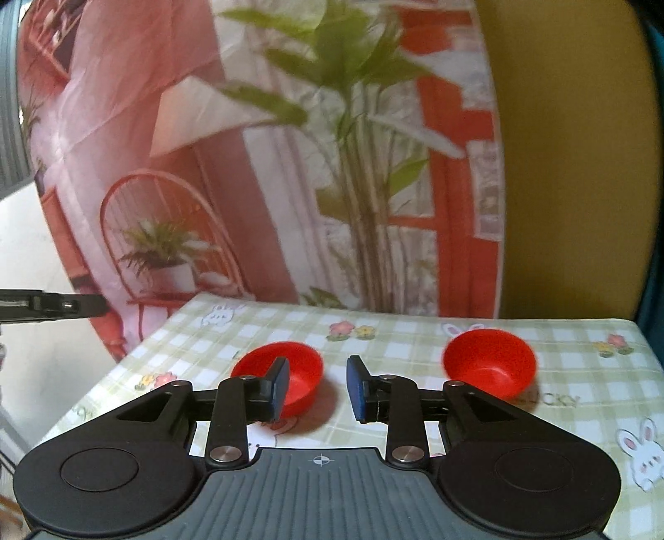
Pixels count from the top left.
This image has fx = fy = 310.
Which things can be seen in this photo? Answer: Two bowls, a checked tablecloth, a printed backdrop, a black and grey gripper
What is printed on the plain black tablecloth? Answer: The tablecloth isn't plain black; it is pale green and white checked, with rabbits and flowers printed on it.
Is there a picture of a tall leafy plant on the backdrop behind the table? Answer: Yes, the backdrop shows a tall plant with green leaves.
Can you tell me which is farther away, the red bowl seen at <490, 367> or the spot at <466, 216>? Answer: spot at <466, 216>
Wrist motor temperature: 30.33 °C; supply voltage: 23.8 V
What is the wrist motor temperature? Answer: 30.33 °C
